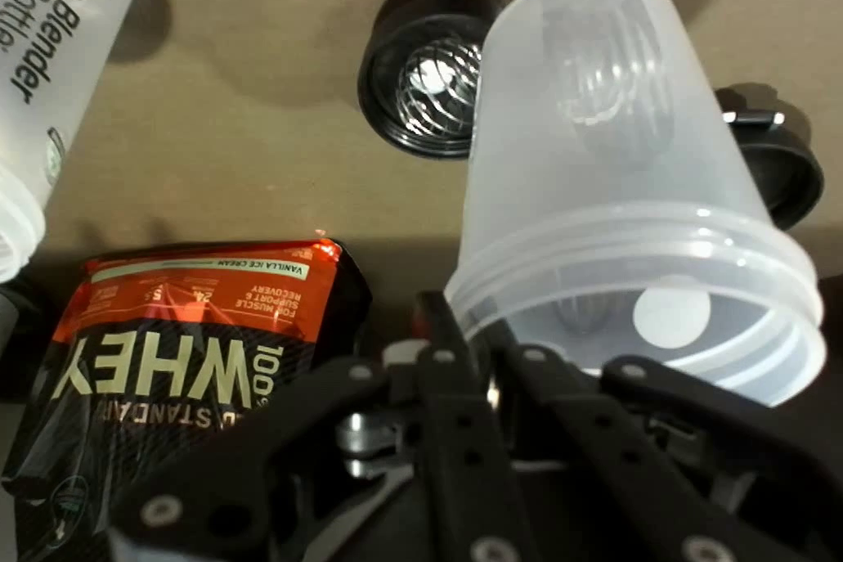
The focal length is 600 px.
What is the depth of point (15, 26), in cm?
24.2
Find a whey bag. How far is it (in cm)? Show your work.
Position in the image: (195, 325)
Endpoints: (11, 494), (292, 242)
Apparent size = √((292 − 11)² + (494 − 242)²) = 377 px
Real size ≈ 32.2 cm
Distance from the camera = focal length × real size / apparent size = 600 × 32.2 / 377 = 51.2 cm
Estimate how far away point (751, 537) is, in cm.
7.3
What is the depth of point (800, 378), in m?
0.153
